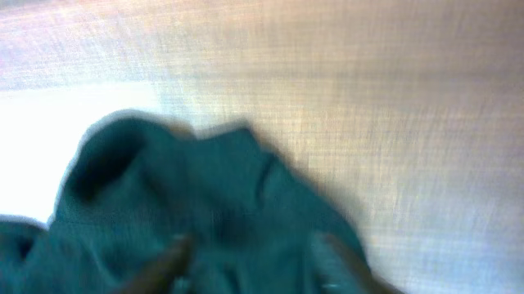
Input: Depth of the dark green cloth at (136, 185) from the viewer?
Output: ~18.6 cm
